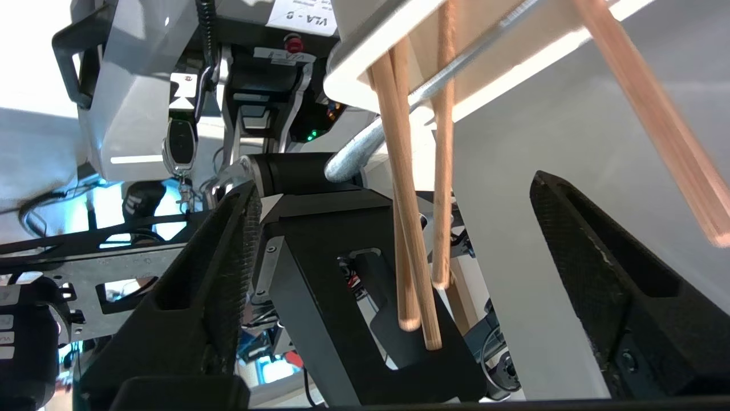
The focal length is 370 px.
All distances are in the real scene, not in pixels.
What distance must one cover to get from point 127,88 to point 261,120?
0.771ft

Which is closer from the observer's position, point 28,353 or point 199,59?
point 28,353

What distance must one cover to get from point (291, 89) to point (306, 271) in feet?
1.396

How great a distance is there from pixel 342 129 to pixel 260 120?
172 millimetres

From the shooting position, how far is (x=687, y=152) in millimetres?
103

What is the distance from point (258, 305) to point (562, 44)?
0.491 m

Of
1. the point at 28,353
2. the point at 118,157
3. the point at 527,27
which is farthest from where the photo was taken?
the point at 118,157

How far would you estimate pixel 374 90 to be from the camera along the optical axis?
0.127 metres

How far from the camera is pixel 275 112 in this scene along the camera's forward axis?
0.712 m

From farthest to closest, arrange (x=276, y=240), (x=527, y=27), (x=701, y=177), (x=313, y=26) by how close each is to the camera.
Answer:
(x=313, y=26) > (x=276, y=240) > (x=527, y=27) > (x=701, y=177)

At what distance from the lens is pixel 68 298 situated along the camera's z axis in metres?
0.342

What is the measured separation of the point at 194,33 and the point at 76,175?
36.11 inches

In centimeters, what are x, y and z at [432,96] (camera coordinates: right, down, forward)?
(2.8, -4.5, 14.6)

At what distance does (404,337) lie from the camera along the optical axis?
407 millimetres

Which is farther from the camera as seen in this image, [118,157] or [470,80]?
[118,157]

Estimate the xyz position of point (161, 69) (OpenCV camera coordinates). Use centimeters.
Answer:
(-27.6, -19.2, 50.8)

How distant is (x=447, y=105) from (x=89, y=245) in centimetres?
33.2

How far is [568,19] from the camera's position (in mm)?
126

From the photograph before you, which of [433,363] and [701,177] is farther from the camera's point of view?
[433,363]

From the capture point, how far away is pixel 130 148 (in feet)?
2.168

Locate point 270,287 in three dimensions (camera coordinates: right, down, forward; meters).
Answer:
(-0.115, 0.098, 0.465)

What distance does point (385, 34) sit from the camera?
4.06 inches

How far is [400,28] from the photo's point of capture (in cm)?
10.3
